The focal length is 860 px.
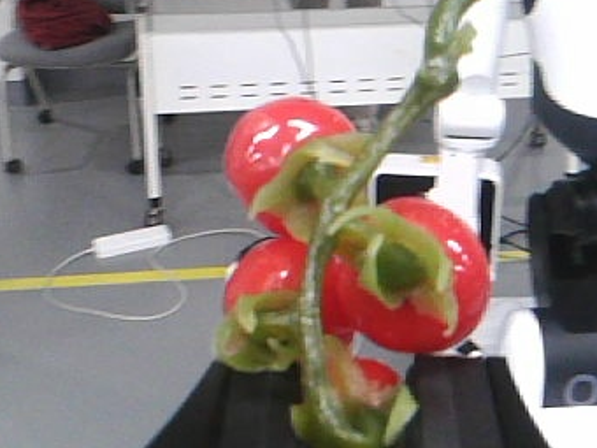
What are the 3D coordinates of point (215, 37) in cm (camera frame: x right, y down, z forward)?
(-26.1, -58.3, 271.3)

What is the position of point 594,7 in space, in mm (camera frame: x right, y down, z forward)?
(407, -297, 1161)

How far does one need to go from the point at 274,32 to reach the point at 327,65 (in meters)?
0.199

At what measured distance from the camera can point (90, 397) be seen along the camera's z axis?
6.972ft

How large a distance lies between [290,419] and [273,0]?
282.4 cm

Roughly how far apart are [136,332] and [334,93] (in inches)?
38.89

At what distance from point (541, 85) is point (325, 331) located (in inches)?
49.70

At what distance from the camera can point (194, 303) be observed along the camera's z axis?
2.453 metres

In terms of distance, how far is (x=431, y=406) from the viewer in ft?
0.330

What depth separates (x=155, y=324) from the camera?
237.8 cm

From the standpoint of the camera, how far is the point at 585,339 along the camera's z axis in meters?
1.493

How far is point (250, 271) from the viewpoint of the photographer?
0.373ft

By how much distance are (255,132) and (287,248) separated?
0.081ft

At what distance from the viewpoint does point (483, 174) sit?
1396mm

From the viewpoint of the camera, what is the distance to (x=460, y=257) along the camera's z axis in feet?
0.368

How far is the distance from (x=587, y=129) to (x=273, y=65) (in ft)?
5.394

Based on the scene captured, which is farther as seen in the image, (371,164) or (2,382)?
(2,382)

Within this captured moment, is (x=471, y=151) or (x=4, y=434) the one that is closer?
(x=471, y=151)

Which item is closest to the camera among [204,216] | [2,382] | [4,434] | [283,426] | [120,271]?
[283,426]

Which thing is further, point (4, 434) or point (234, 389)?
point (4, 434)

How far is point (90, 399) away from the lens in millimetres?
2118

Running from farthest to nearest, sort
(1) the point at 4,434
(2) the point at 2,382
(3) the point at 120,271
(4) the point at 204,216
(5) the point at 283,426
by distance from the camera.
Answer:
(4) the point at 204,216 → (3) the point at 120,271 → (2) the point at 2,382 → (1) the point at 4,434 → (5) the point at 283,426

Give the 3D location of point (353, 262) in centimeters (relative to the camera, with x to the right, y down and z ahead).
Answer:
(0.7, 0.5, 10.7)
